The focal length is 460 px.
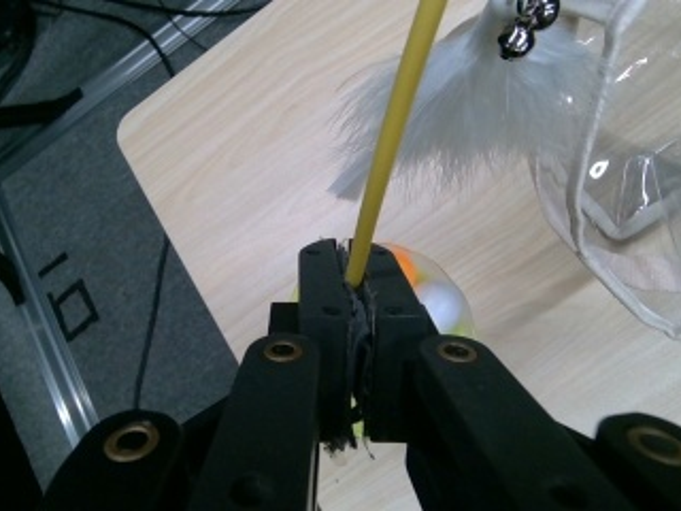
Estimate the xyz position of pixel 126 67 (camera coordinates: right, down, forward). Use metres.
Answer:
(-0.569, -0.501, 1.181)

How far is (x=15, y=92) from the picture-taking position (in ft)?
4.071

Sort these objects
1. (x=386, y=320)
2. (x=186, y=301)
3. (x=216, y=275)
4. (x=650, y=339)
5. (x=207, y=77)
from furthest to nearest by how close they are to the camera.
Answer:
(x=186, y=301), (x=207, y=77), (x=216, y=275), (x=650, y=339), (x=386, y=320)

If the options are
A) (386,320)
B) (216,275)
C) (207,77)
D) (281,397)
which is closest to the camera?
(281,397)

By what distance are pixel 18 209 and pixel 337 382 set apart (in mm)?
1413

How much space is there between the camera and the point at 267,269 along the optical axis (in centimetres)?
38.9

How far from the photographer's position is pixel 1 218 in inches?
46.24

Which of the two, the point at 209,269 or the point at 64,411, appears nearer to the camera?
the point at 209,269

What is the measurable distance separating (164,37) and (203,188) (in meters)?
0.974

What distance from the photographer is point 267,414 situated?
0.197 ft

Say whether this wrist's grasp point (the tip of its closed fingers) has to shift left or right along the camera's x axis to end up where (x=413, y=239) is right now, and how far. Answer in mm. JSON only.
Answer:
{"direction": "right", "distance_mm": 57}

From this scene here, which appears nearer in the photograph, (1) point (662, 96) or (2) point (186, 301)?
(1) point (662, 96)

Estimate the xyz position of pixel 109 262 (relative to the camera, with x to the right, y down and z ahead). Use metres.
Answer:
(-0.580, 0.019, 1.114)

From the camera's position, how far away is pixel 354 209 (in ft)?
1.258

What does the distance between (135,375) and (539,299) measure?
990mm

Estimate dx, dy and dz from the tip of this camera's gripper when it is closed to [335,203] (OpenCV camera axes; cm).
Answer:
(-0.5, -5.1, 27.2)

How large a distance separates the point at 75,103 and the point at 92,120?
80 millimetres

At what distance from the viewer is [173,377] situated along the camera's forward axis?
104.8 cm

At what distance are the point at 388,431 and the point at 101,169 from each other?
1.267 m

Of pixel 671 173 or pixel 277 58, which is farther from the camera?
pixel 277 58

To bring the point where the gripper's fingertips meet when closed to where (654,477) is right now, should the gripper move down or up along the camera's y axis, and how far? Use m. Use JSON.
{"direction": "down", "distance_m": 0.018}

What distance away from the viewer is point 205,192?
1.338ft

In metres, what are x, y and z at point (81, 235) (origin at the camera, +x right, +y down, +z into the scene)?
(-0.668, -0.052, 1.139)

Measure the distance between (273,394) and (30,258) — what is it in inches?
53.56

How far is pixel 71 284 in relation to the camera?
3.693 feet

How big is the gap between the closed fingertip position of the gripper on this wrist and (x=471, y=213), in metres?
0.275

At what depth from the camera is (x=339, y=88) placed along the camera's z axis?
40.0 centimetres
